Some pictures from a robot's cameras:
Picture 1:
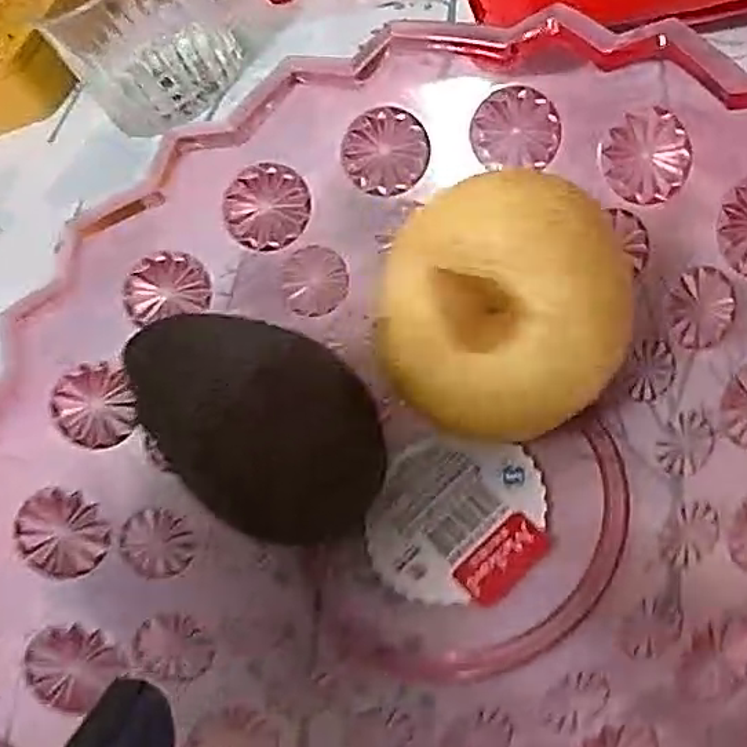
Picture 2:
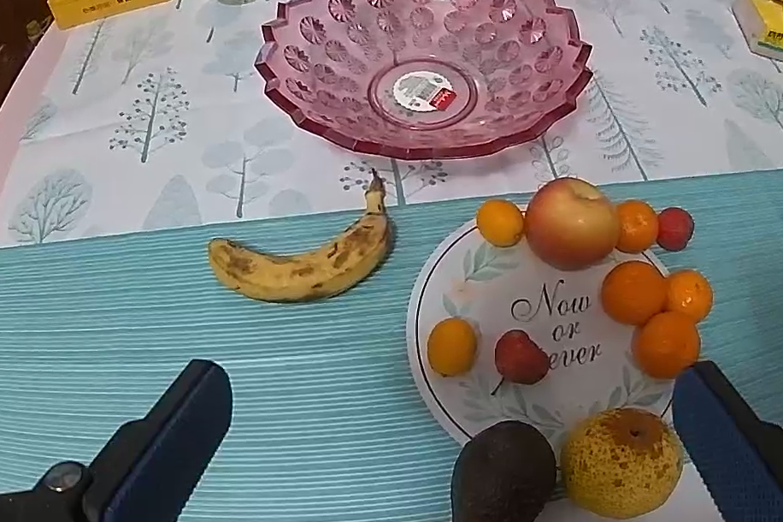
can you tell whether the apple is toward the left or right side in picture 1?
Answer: right
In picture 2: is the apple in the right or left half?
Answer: right
